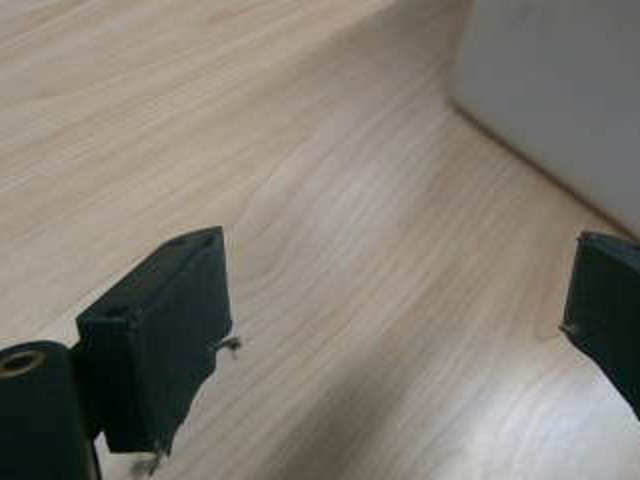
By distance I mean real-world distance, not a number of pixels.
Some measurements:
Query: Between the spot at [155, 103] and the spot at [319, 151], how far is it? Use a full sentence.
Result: The distance from the spot at [319, 151] to the spot at [155, 103] is 8.1 cm.
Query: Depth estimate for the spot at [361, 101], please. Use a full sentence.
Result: The spot at [361, 101] is at a depth of 21.7 cm.
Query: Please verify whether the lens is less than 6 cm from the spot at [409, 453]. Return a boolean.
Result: False
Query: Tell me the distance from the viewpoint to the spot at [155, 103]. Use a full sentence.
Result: The spot at [155, 103] lies at roughly 21.0 cm from the camera.
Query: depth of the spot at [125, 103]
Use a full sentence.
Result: The spot at [125, 103] has a depth from the camera of 20.9 cm.
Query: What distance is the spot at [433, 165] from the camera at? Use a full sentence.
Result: The scene depth at the spot at [433, 165] is 19.9 cm.
